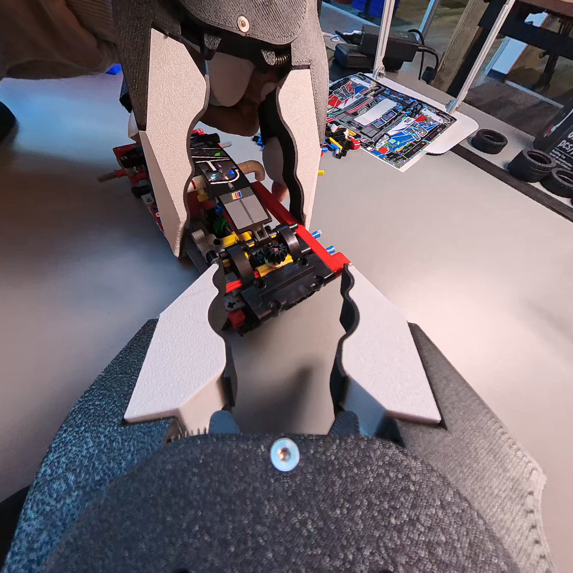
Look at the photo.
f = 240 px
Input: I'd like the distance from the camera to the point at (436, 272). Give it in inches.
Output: 8.6 in.
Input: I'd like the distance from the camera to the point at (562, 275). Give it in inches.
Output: 9.1 in.
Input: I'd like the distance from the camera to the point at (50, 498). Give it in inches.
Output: 1.8 in.
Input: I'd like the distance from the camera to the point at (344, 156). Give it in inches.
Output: 11.9 in.
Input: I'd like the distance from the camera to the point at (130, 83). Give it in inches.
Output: 4.2 in.
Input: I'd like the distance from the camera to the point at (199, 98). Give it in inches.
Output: 4.7 in.
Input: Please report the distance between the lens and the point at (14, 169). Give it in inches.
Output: 9.1 in.
